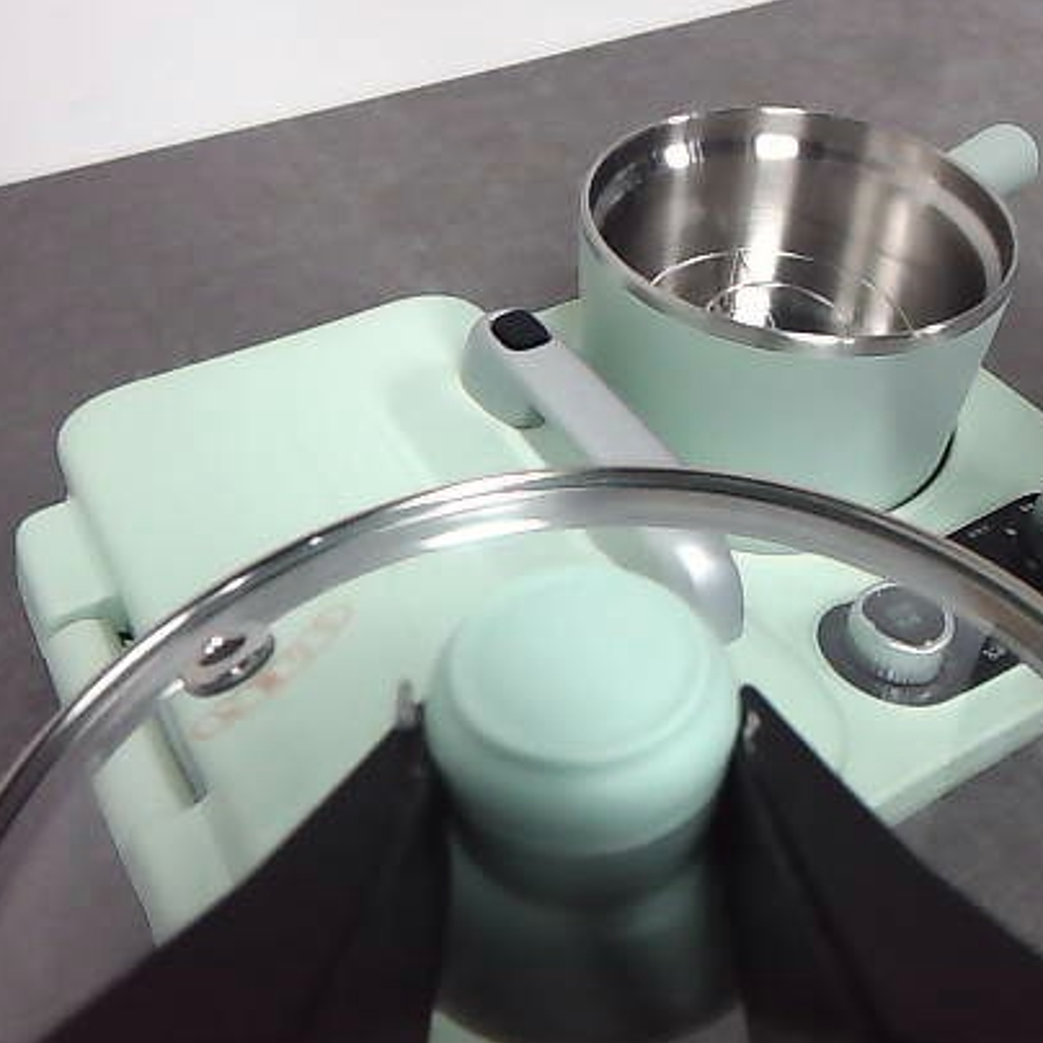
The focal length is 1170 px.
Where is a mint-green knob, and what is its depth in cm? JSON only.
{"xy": [579, 698], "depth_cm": 10.9}
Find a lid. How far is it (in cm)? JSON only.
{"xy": [613, 749], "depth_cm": 10.4}
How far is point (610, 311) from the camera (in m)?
0.41
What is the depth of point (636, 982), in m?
0.11
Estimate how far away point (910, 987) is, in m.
0.07
